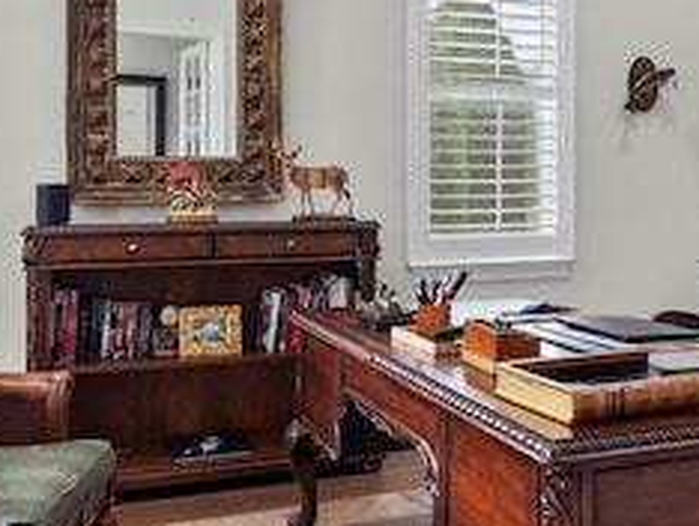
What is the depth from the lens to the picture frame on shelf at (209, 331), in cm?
405.5
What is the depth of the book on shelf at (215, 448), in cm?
405.5
